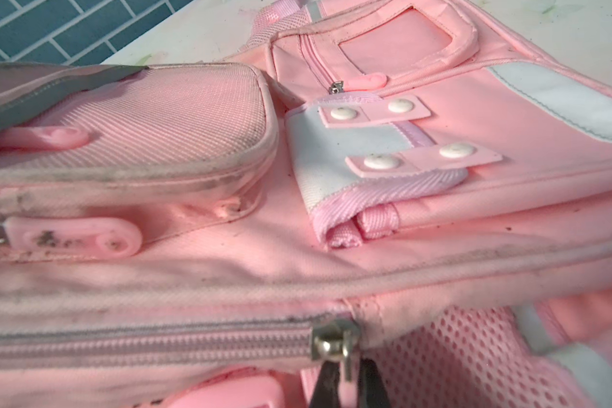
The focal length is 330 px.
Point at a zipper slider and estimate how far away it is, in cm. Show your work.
Location: (335, 335)
Endpoints: (310, 343), (353, 351)
Size in the image = √((353 − 310)² + (351 − 343)²) = 44 px
Real size ≈ 1.1 cm
Distance = focal length × real size ÷ size in the image = 330 × 1.1 ÷ 44 = 8.3 cm
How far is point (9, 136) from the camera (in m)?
0.114
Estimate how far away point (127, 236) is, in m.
0.097
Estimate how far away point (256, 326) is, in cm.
8.9
